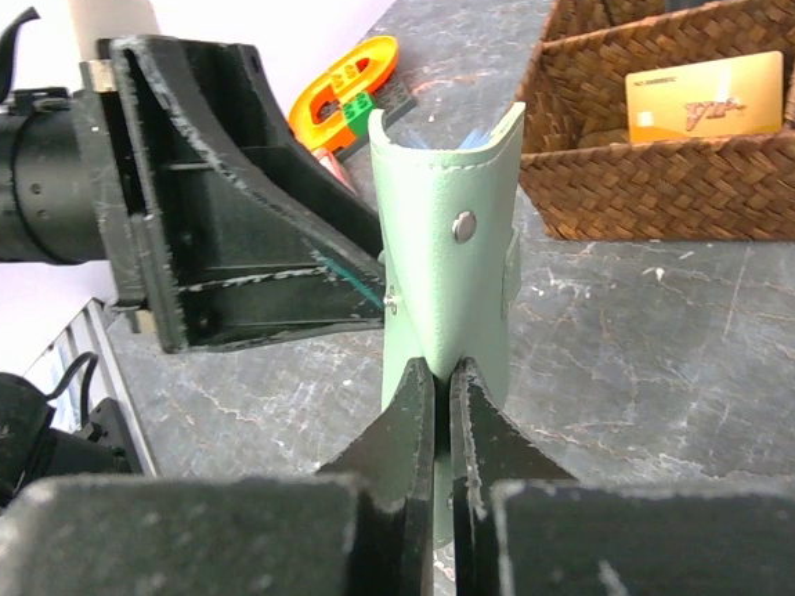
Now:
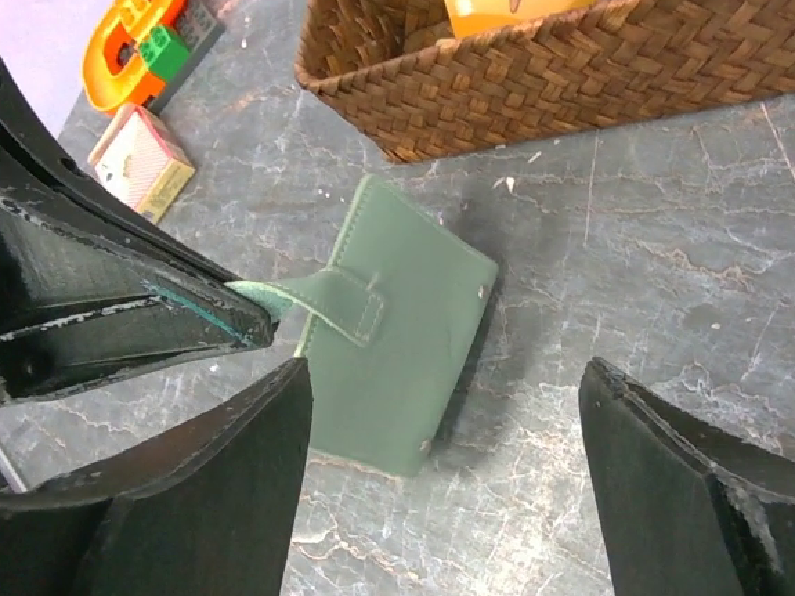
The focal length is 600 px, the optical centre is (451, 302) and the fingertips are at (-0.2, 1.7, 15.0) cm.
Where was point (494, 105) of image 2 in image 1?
[662, 203]
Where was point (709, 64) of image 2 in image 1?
out of view
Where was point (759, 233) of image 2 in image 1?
out of view
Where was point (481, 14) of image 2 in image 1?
[659, 127]
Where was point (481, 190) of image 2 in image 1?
[631, 274]
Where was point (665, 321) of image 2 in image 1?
[794, 420]
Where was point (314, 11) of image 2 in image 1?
[520, 100]
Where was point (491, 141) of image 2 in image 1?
[649, 234]
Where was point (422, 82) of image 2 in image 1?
[606, 171]
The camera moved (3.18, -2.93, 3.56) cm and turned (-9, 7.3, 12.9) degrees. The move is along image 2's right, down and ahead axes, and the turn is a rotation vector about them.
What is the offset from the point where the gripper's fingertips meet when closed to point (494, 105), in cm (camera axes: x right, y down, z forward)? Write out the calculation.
In image 1: (662, 203)
Lens distortion: small
With the camera's turn undone = (662, 203) rotated by (9, -7.3, -12.9) degrees = (549, 71)
Parallax in x = 549 - 494 = 55 px
Pixels from centre = 549 - 451 = 98 px
Depth = (focal length × move right - pixels from centre × move ahead) / parallax = (600 × 3.18 - 98 × 3.56) / 55 = (1908 - 348.88) / 55 = 1559.12 / 55 = 28.3 cm
Right of the camera = (x - centre x) × depth / focal length = (494 - 451) × 28.3 / 600 = 2.0 cm
Down from the camera = (y - centre y) × depth / focal length = (105 - 302) × 28.3 / 600 = -9.3 cm
Offset = (right, down, depth) - fingertips = (2.0, -9.3, 28.3) - (-0.2, 1.7, 15.0) = (2.2, -11.0, 13.3) cm
Is that point where the fingertips would close? no
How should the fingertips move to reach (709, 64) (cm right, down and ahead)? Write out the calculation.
In image 1: out of view, so can't triangulate
Depth ≈ 22.8 cm
Right of the camera = (x - centre x) × depth / focal length = (709 - 451) × 22.8 / 600 = 9.8 cm
Down from the camera = (y - centre y) × depth / focal length = (64 - 302) × 22.8 / 600 = -9.0 cm
Offset = (right, down, depth) - fingertips = (9.8, -9.0, 22.8) - (-0.2, 1.7, 15.0) = (10.0, -10.7, 7.8) cm
Is that point where the fingertips would close? no
